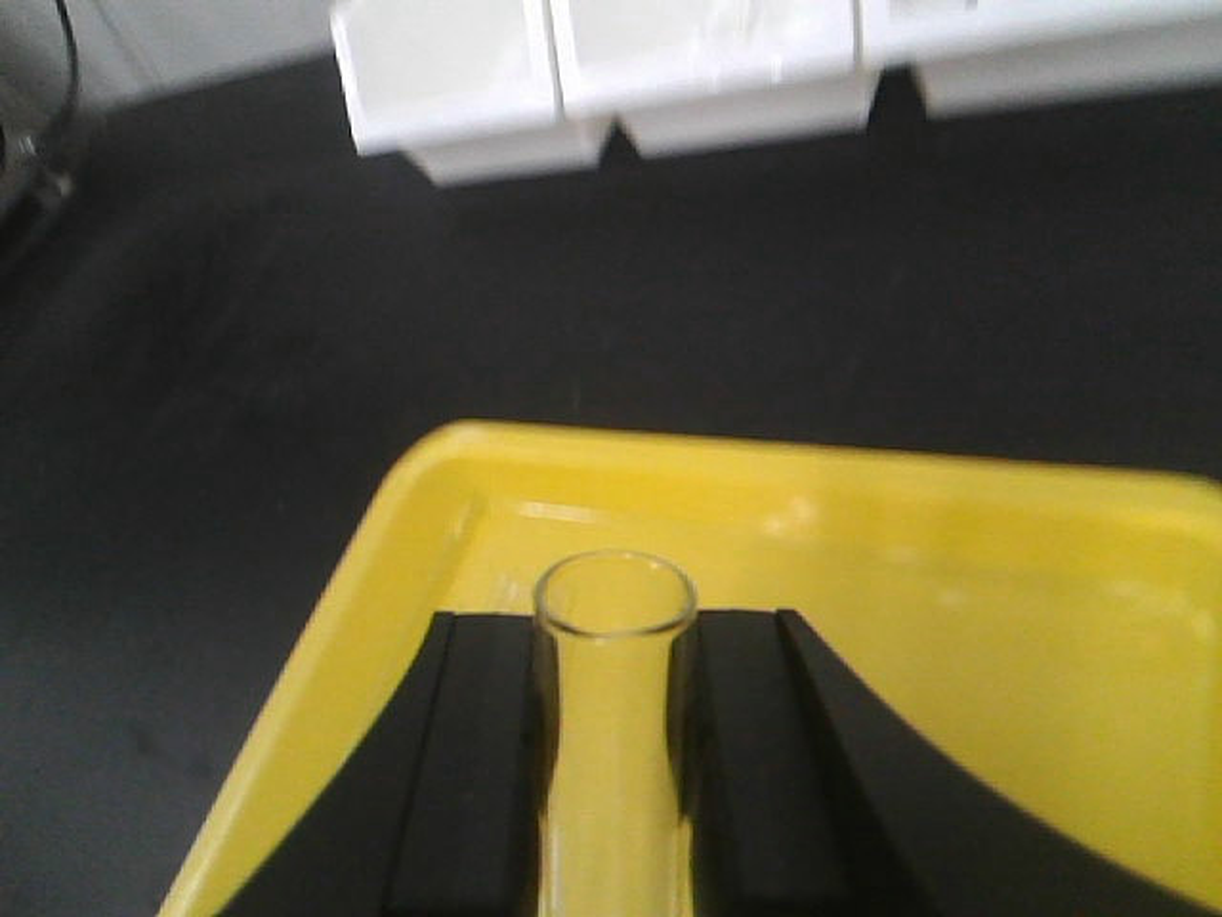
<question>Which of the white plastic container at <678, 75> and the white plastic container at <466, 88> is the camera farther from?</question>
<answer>white plastic container at <466, 88></answer>
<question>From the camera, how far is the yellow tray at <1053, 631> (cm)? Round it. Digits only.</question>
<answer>28</answer>
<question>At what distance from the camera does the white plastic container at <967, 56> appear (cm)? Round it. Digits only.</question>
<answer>39</answer>
